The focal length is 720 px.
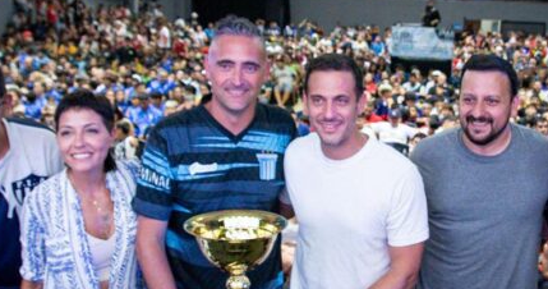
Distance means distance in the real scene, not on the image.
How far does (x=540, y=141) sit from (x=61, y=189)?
61.2 inches

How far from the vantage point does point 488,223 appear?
7.50 ft

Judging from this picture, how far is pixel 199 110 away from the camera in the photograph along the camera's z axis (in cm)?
227

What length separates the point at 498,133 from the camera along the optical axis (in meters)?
2.28

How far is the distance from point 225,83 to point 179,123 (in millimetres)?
197

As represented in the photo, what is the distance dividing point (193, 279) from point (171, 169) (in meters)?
0.36

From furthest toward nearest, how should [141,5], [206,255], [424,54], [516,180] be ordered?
[141,5]
[424,54]
[516,180]
[206,255]

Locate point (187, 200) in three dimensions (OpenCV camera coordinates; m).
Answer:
(-0.27, 0.17, 2.21)

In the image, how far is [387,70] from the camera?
1806 centimetres

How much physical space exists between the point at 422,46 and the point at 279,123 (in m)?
15.2

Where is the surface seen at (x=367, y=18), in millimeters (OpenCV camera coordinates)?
(3742, -5040, 29090)

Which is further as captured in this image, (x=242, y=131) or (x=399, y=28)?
(x=399, y=28)

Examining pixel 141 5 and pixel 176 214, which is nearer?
pixel 176 214

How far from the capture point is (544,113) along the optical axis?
11.9m

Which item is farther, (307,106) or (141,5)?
(141,5)

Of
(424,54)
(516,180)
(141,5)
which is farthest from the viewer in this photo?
(141,5)

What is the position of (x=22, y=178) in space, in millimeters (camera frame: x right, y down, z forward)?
(-866, 117, 2489)

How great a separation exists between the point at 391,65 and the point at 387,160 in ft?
51.5

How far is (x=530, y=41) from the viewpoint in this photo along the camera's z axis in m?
22.6

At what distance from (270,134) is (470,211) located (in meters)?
0.69

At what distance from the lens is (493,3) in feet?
92.9

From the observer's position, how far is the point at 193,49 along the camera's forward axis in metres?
21.6

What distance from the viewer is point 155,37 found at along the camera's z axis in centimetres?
2121
